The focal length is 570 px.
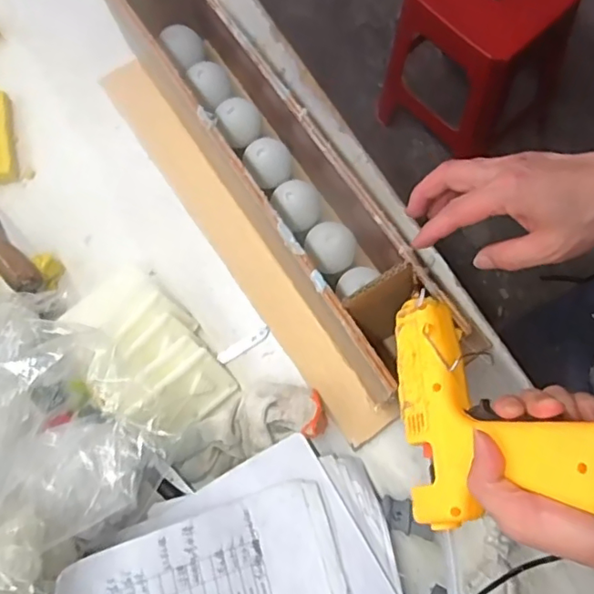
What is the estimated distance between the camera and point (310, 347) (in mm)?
596

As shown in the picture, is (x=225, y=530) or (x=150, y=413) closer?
(x=225, y=530)

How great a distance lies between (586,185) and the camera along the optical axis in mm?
352

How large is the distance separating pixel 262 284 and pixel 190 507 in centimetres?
23.0

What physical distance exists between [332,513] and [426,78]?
1.433 meters

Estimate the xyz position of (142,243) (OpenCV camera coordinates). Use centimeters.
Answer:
(-16.7, -5.9, 65.5)

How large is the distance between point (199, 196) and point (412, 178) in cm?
102.6

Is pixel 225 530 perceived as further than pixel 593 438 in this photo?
Yes

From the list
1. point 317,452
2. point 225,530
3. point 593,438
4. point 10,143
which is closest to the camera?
point 593,438

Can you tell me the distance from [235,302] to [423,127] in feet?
3.501

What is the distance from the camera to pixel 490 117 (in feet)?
4.830

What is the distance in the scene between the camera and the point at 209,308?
2.087ft

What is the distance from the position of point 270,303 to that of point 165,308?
0.347 feet

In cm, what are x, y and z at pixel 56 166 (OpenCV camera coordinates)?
(-27.2, -15.0, 69.4)

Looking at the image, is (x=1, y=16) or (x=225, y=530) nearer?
(x=225, y=530)

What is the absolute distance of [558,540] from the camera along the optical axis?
293mm

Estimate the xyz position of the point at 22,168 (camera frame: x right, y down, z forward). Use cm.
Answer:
(-30.8, -14.6, 69.4)

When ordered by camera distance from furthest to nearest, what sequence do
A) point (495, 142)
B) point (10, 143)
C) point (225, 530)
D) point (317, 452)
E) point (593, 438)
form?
point (495, 142) > point (10, 143) > point (317, 452) > point (225, 530) > point (593, 438)

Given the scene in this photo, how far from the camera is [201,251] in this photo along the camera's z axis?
64.6 centimetres

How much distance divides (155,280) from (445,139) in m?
1.093

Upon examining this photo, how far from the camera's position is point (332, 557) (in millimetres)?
498

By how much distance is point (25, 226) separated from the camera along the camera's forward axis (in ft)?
2.227

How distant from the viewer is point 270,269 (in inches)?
24.15
